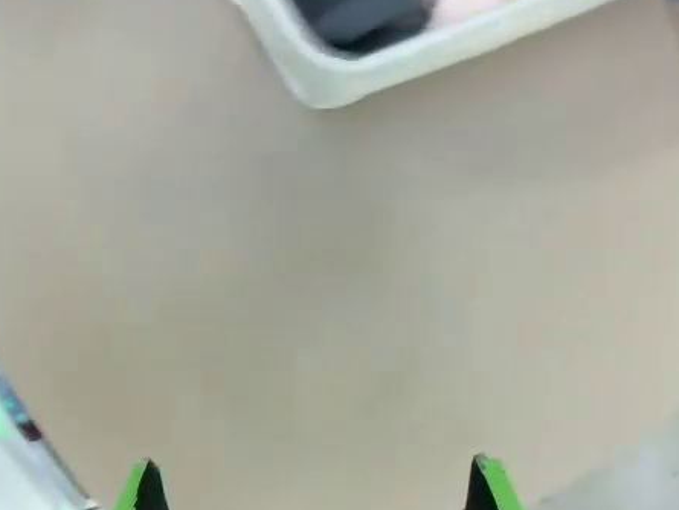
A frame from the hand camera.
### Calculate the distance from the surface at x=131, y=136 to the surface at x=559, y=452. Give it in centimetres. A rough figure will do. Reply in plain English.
The straight-line distance between the surface at x=131, y=136 and the surface at x=559, y=452 is 42 cm.

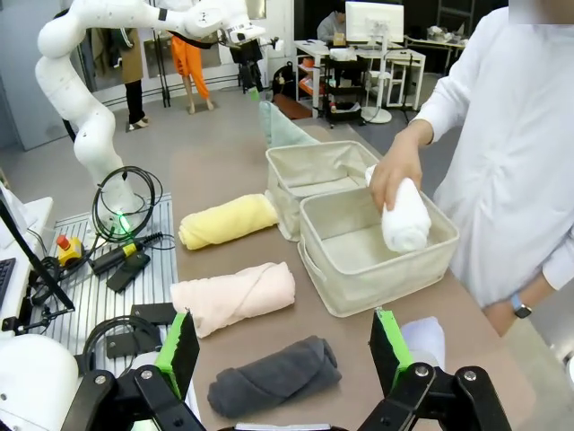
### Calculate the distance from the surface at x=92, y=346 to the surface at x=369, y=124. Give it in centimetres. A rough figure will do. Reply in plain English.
The straight-line distance between the surface at x=92, y=346 and the surface at x=369, y=124 is 328 cm.

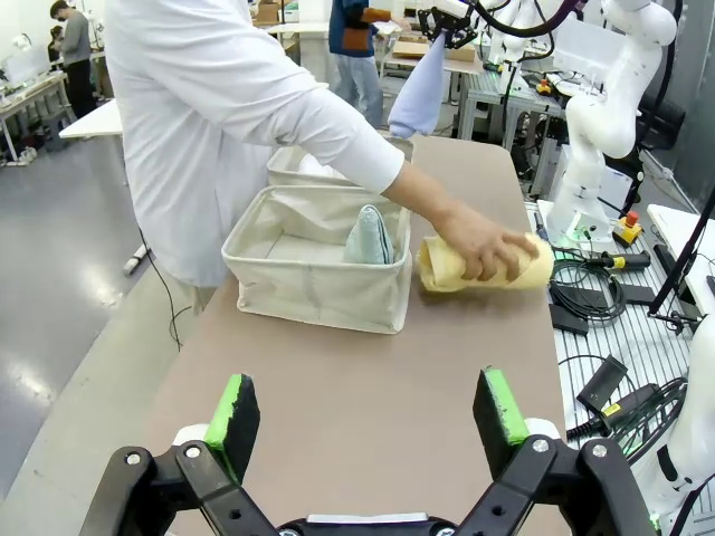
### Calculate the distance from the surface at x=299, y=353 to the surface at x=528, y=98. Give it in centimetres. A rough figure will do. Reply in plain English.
The straight-line distance between the surface at x=299, y=353 and the surface at x=528, y=98 is 219 cm.

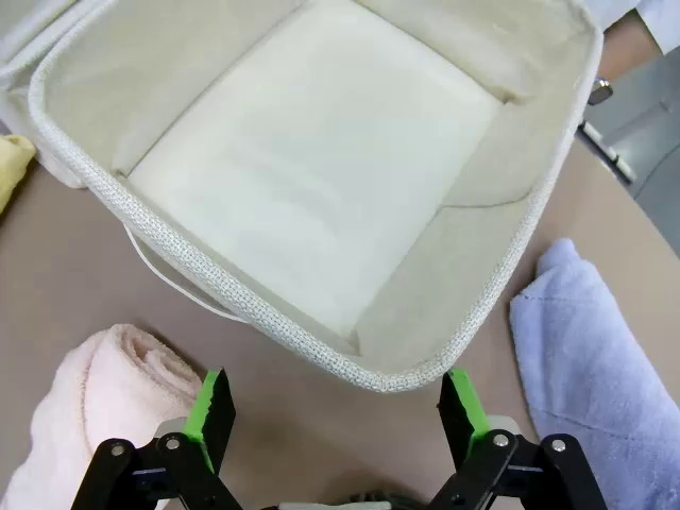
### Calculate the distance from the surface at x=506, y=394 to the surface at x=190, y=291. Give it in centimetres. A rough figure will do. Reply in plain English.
The straight-line distance between the surface at x=506, y=394 and the surface at x=190, y=291 is 24 cm.

